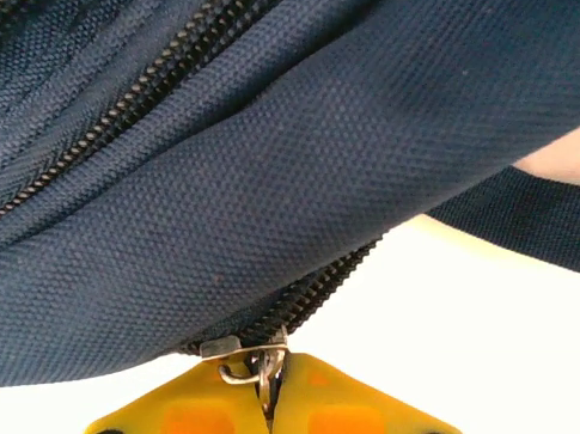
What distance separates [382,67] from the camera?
0.219 feet

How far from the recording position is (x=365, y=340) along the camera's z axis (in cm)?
15.9

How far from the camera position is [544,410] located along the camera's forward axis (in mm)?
151

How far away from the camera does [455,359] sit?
6.07 inches

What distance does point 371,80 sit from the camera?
0.07 m

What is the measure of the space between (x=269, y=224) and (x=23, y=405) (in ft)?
0.61

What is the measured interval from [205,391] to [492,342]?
110 mm

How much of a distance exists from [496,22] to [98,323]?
0.242 feet

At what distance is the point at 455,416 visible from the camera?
157mm

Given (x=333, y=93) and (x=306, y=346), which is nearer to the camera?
(x=333, y=93)

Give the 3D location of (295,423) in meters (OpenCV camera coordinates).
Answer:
(0.001, 0.029, 0.066)

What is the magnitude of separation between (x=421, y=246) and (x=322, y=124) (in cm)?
9.5

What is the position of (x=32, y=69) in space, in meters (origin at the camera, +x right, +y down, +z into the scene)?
(-0.042, -0.024, 0.075)

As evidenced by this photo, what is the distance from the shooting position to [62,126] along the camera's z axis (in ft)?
0.25

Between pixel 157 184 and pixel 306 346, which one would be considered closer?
pixel 157 184

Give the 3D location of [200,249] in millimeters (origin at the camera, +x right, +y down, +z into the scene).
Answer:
(-13, 5, 68)

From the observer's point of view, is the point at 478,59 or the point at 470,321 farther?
the point at 470,321

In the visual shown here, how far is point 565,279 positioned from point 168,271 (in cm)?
12.5

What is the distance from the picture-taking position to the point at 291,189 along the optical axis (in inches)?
2.63

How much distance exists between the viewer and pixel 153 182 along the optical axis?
0.07m
